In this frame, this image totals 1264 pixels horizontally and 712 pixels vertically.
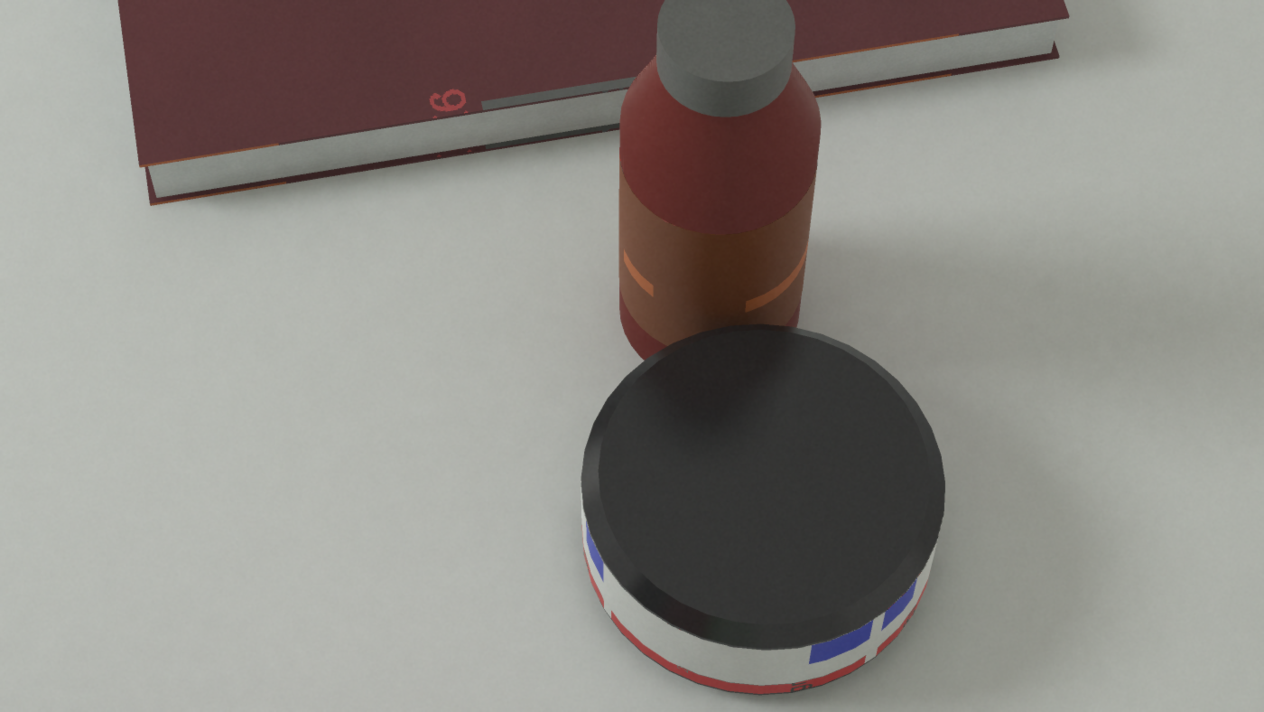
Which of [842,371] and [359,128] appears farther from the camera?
[359,128]

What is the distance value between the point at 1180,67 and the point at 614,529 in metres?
0.222

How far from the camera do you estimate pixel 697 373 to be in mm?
617

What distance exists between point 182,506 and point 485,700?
0.299ft

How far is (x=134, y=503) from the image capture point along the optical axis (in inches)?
25.14

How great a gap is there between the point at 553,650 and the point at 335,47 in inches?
6.89

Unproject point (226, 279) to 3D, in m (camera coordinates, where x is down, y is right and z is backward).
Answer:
(-0.020, -0.105, -0.671)

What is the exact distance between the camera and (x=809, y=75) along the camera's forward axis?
0.694 meters

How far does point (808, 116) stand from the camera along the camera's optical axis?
58.9 centimetres

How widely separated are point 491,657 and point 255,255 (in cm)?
12.9

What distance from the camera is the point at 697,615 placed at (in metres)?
0.587

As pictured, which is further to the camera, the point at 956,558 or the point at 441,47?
the point at 441,47

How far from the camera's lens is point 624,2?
69.3cm

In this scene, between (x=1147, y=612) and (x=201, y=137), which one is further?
(x=201, y=137)

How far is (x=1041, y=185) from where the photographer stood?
68.7 centimetres

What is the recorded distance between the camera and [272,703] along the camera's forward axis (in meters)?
0.612

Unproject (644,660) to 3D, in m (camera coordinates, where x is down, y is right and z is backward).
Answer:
(0.072, 0.003, -0.618)
